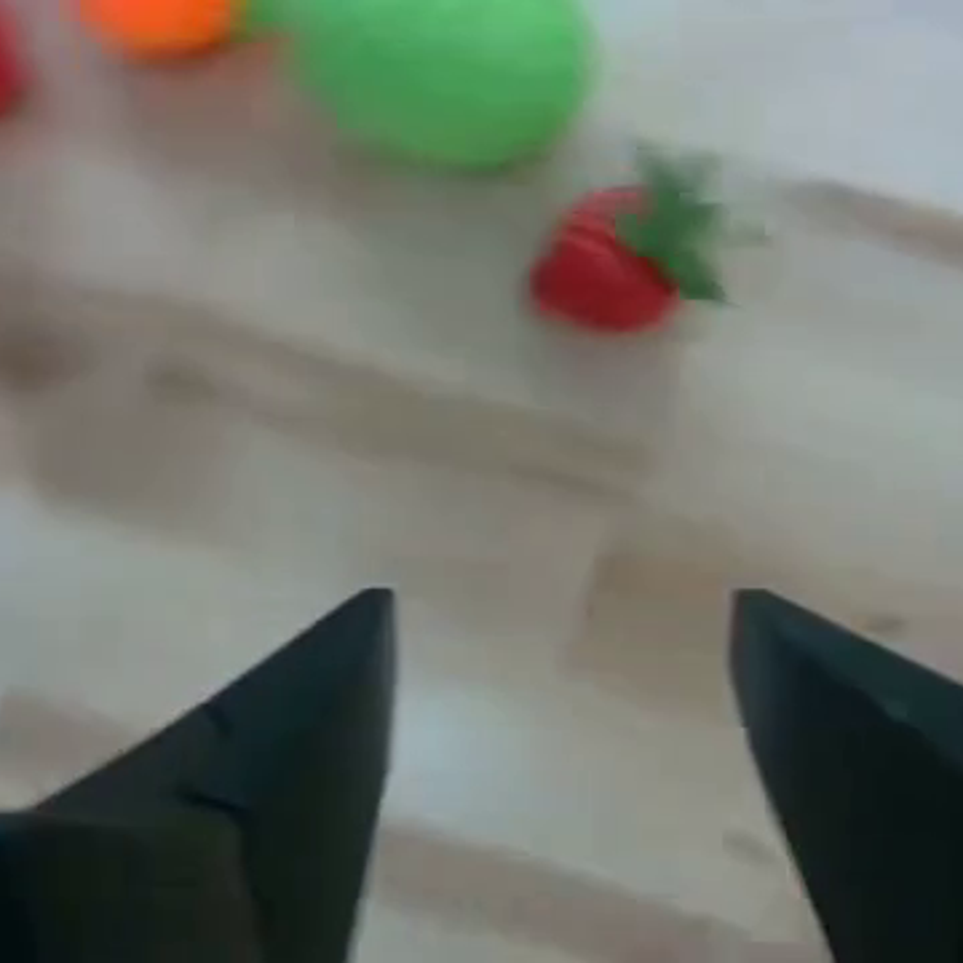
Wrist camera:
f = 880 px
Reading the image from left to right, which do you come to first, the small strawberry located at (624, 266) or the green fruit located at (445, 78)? The green fruit
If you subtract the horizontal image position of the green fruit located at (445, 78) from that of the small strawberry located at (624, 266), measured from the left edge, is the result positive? Yes
